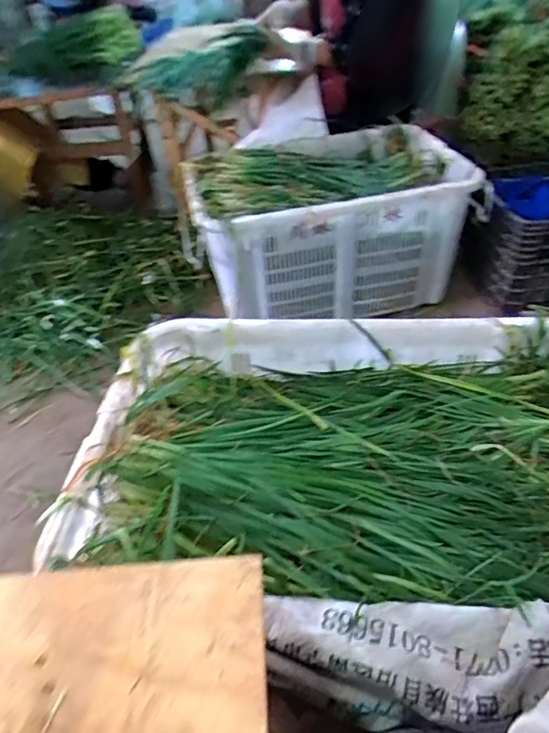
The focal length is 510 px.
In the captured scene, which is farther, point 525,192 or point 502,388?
point 525,192

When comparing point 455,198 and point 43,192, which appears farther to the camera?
point 43,192

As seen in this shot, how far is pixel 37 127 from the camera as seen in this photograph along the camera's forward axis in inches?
69.32

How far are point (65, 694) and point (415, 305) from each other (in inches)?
46.51

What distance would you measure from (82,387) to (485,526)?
0.97 m

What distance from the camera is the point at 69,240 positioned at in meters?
1.53

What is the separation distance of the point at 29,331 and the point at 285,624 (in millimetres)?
1188

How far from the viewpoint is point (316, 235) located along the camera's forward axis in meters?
1.15

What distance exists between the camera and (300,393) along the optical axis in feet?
2.63

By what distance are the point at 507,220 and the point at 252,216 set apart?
56.1 centimetres

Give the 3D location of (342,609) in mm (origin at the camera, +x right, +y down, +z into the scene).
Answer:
(62, 221, 463)

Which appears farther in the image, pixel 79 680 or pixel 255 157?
pixel 255 157

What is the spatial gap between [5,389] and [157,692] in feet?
3.72

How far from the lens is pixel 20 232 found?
1479mm

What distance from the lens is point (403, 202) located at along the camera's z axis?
1.07 m

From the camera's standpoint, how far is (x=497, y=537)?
0.58 m

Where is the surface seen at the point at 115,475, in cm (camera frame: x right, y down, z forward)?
(-19.6, 13.6, 63.0)

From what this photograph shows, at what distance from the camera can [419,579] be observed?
0.54m

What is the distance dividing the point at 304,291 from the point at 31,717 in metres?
1.06

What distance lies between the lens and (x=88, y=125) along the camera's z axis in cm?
201.1

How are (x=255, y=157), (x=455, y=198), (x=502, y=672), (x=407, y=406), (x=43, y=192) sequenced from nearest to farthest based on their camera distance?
1. (x=502, y=672)
2. (x=407, y=406)
3. (x=455, y=198)
4. (x=255, y=157)
5. (x=43, y=192)

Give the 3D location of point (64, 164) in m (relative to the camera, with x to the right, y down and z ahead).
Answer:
(-0.766, -0.737, 1.855)

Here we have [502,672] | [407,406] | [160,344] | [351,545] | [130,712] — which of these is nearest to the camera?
[130,712]
